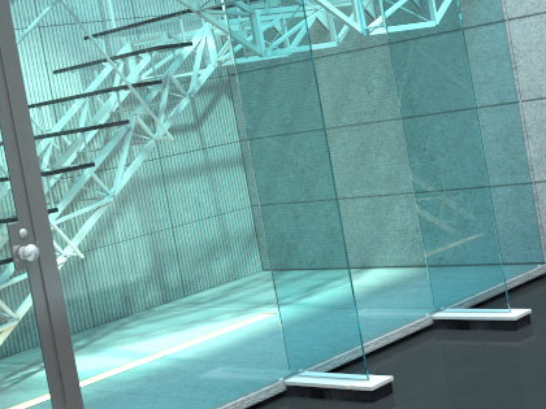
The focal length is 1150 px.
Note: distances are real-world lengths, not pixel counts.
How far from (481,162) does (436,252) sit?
477 millimetres

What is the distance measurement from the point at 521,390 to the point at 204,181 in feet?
4.28

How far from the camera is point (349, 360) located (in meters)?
4.15

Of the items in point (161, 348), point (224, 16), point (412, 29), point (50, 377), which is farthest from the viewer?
point (412, 29)

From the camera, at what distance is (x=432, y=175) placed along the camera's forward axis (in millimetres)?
4909

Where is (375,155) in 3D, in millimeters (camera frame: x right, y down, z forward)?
(426, -207, 4813)

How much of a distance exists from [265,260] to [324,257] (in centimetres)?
28

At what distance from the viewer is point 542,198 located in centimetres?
566

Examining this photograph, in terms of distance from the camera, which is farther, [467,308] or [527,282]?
[527,282]

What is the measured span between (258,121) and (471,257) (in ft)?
3.95

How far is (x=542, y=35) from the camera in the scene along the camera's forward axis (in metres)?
5.48

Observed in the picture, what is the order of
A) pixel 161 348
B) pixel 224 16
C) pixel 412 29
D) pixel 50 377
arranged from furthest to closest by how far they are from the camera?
pixel 412 29, pixel 224 16, pixel 161 348, pixel 50 377

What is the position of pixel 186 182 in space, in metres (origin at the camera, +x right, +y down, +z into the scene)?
(-0.30, -0.08, 4.05)

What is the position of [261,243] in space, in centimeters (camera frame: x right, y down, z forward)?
(-4, 14, 431)

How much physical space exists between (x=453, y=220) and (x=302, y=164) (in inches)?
40.2

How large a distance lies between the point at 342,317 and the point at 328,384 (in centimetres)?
25

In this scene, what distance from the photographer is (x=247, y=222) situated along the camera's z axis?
4.26 m

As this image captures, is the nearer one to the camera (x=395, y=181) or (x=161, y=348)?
(x=161, y=348)

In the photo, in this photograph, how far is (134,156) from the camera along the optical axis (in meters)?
3.89

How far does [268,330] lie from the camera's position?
169 inches

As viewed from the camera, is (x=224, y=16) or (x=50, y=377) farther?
(x=224, y=16)

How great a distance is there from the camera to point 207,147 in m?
4.14

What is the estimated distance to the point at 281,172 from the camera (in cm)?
420
